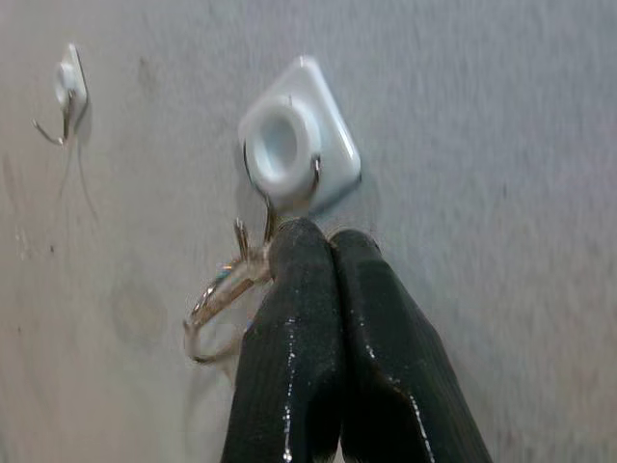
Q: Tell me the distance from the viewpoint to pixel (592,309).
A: 78 millimeters, roughly.
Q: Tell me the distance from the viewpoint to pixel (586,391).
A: 79 millimeters, roughly.
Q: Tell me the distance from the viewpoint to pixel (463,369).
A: 98 millimeters, roughly.
